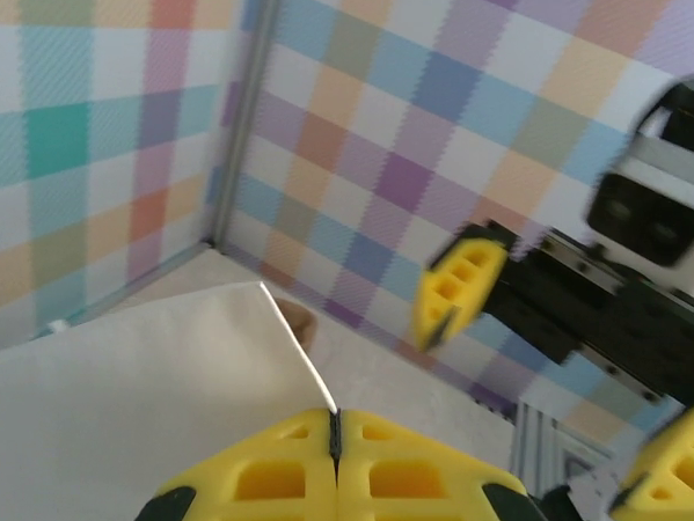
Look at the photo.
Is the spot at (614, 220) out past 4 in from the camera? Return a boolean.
True
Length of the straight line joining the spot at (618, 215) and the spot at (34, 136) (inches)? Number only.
23.1
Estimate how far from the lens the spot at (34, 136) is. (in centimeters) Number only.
51.2
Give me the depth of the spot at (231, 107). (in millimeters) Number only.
860
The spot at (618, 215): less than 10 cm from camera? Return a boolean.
False
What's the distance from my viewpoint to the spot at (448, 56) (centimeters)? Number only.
71.8
